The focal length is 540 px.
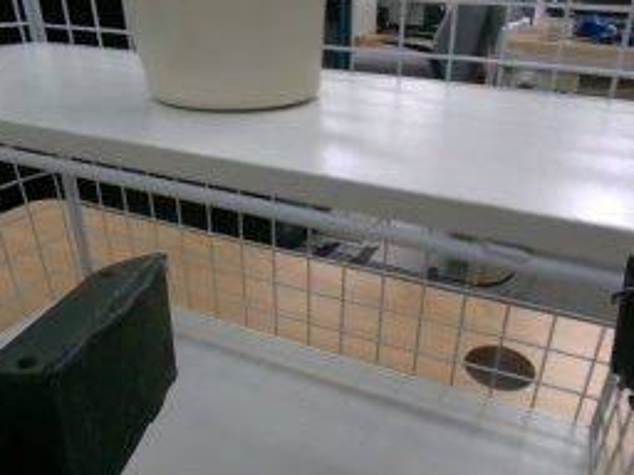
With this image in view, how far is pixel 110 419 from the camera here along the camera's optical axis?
75mm

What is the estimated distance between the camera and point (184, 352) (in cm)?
36.7

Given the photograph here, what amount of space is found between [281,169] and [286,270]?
34.0 cm

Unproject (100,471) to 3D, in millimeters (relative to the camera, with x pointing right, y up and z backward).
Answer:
(-29, -31, -72)

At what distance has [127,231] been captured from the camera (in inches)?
22.62

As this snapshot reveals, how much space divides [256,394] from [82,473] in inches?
10.65

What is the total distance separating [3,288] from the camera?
47.3 centimetres

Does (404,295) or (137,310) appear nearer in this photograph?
(137,310)

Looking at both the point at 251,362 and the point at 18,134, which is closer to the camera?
the point at 18,134

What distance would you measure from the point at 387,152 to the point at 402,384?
19.9 centimetres

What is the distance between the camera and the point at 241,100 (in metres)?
0.216

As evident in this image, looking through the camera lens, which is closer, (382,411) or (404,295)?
(382,411)

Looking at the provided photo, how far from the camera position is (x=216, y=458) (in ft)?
0.945

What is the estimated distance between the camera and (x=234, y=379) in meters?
0.343

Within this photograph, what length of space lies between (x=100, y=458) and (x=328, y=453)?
0.774 ft

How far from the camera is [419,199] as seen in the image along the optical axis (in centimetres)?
14.6

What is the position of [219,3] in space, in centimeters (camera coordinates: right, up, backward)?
(-3.4, 8.3, -19.4)

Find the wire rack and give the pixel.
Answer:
(568,25)
